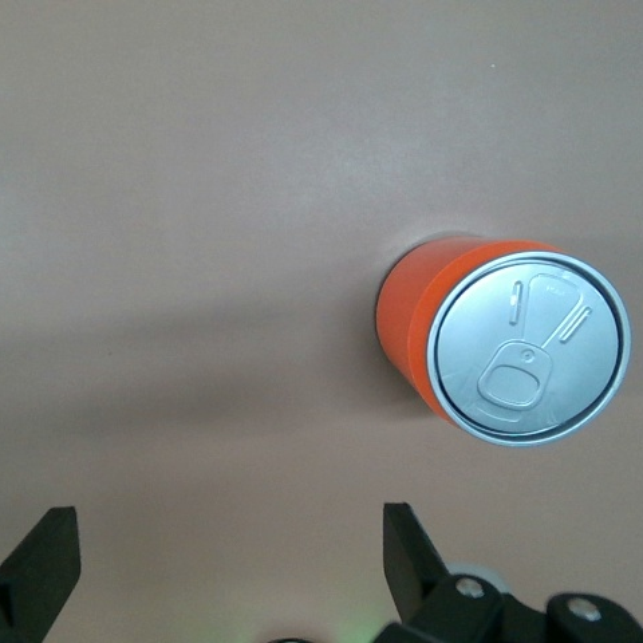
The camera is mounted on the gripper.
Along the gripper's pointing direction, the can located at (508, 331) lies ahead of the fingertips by 26.3 centimetres.
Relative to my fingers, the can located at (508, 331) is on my right.
